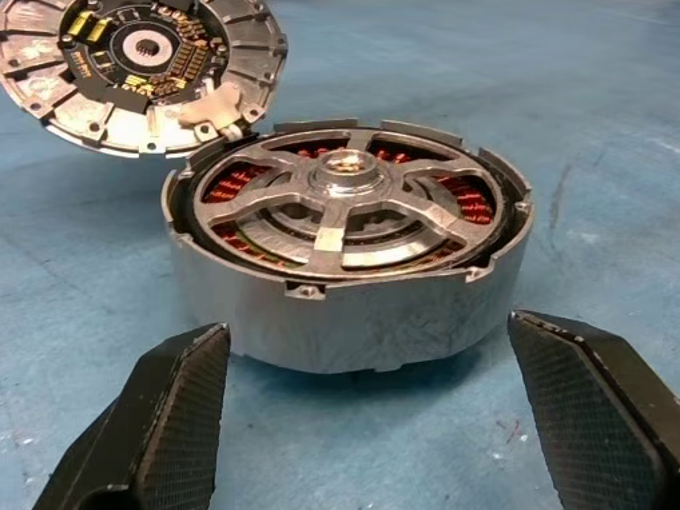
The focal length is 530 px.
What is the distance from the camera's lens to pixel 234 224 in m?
0.134

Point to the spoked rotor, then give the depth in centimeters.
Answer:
(349, 202), 13.7 centimeters

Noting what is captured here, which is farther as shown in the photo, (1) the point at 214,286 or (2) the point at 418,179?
(2) the point at 418,179

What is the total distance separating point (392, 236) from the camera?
13.0 cm

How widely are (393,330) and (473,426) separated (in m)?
0.030

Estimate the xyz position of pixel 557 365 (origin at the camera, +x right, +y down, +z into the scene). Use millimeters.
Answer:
(36, 18, 88)

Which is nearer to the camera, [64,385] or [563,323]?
[563,323]

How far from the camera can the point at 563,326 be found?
0.301ft

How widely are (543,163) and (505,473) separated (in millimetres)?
155

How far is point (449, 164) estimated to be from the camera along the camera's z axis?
15.6 centimetres

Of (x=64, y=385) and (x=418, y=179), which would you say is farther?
(x=418, y=179)

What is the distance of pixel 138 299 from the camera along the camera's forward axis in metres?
0.150

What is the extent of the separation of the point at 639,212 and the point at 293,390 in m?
0.150

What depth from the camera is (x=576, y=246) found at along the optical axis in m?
0.181

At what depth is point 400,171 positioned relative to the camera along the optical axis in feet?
0.495

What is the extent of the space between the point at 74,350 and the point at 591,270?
154 mm

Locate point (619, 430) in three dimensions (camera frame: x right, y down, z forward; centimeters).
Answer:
(3.6, 2.3, 7.0)

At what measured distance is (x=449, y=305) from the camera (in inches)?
4.57
